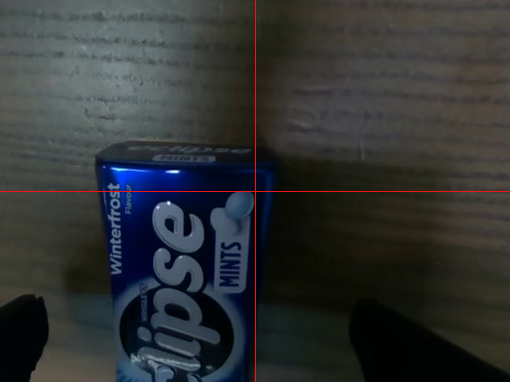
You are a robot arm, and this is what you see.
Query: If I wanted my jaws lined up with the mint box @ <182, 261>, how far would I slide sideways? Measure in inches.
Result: 0.2 in to the left
